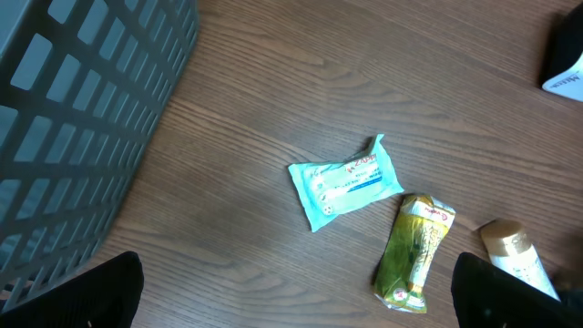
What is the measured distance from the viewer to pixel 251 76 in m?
0.377

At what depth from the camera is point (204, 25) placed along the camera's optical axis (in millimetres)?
375

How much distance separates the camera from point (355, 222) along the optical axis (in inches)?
14.98

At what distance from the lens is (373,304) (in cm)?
37.8

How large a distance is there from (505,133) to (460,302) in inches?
16.26

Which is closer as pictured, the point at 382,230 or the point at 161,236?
the point at 161,236

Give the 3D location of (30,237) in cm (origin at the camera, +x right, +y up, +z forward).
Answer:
(-17.5, -4.8, 19.5)

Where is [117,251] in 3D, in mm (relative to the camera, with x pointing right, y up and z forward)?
(-211, -103, 352)

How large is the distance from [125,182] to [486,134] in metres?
0.466

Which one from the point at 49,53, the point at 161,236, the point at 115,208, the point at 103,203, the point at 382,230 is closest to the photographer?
the point at 49,53

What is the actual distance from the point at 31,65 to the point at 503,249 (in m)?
0.466

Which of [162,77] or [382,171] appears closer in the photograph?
[162,77]

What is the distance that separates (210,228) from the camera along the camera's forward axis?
363mm

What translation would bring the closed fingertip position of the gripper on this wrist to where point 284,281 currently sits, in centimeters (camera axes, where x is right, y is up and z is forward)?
(-1.0, -11.1, 27.3)

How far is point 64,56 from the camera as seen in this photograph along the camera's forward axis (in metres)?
0.156

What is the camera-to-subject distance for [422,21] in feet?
1.323

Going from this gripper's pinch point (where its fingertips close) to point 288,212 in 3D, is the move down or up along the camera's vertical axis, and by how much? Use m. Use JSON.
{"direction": "down", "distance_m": 0.027}

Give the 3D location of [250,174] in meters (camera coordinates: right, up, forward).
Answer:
(-0.053, -0.012, 0.371)

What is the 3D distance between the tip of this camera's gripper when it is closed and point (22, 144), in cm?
16.0

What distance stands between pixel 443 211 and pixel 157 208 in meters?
0.342

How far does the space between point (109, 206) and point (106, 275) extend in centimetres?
27.4

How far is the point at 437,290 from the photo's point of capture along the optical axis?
1.269 ft

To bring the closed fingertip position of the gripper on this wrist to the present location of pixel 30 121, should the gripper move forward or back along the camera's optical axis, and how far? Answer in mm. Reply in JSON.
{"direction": "forward", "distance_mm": 57}

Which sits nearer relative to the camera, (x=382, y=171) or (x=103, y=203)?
(x=103, y=203)

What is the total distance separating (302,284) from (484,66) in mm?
386

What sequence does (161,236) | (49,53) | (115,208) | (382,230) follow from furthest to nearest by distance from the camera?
(382,230) → (161,236) → (115,208) → (49,53)

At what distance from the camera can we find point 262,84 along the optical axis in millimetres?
378
